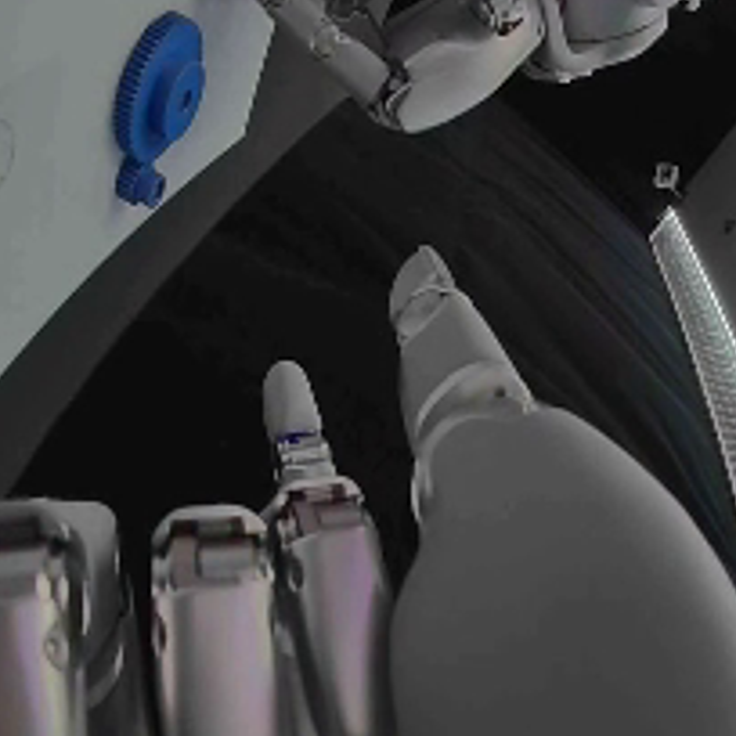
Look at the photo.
The real-world distance between the point at (x=644, y=413) and the point at (x=629, y=221) is approximately 5.5 ft.
The real-world distance between the point at (x=564, y=304) and the point at (x=597, y=182) is approximately 5.2 ft.
The real-world distance between the point at (x=131, y=189) and the point at (x=723, y=445) is approximately 6.9 ft.
The point at (x=600, y=362) lies at roughly 4.2 ft from the camera.
